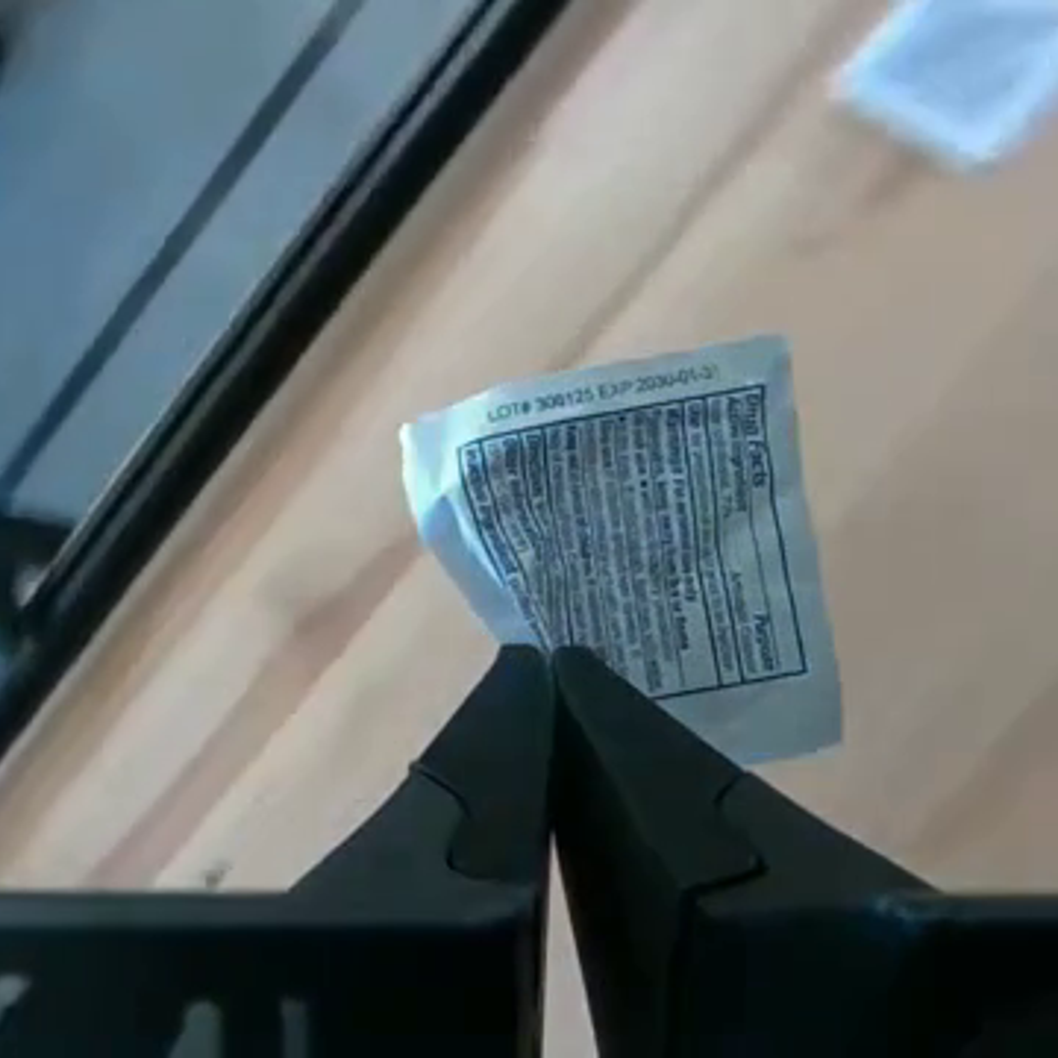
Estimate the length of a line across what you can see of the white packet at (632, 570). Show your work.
Real span ≈ 4.2 cm
Opposite edges: (467, 600), (812, 539)
Apparent span = √((812 - 467)² + (600 - 539)²) = 350 px
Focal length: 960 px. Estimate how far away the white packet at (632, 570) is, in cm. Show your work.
Distance = focal length · real span / apparent span = 960 · 4.2 / 350 = 11.5 cm
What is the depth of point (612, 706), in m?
0.089
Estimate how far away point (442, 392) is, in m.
0.313
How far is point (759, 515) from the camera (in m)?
0.113
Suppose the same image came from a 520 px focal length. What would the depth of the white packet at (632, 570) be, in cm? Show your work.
Distance = focal length · real span / apparent span = 520 · 4.2 / 350 = 6.2 cm
